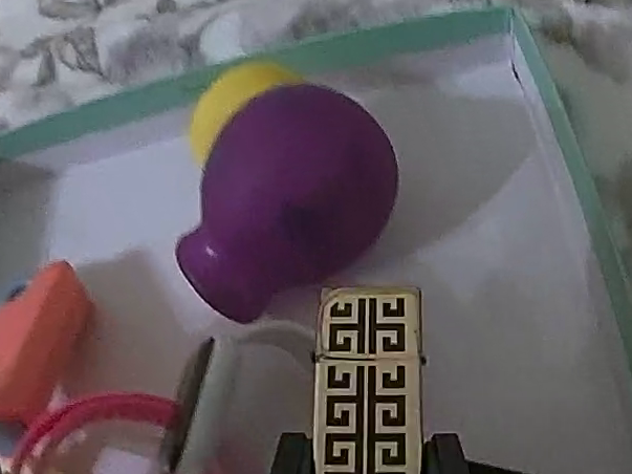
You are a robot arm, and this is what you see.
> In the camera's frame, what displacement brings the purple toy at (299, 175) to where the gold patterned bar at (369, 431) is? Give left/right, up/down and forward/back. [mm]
18 millimeters right, then 55 millimeters down, then 51 millimeters back
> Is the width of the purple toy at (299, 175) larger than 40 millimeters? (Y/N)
Y
